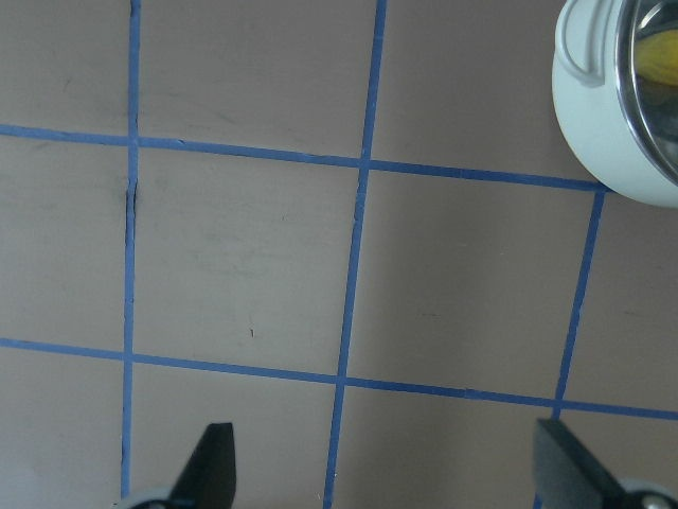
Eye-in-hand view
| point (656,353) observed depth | 52.0 centimeters |
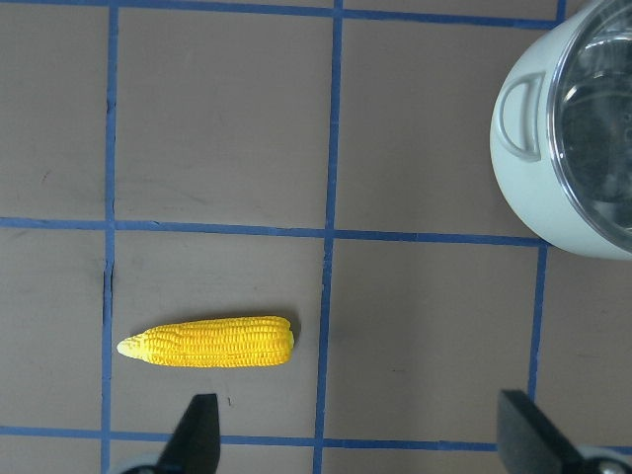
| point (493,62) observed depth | 49.5 centimeters |
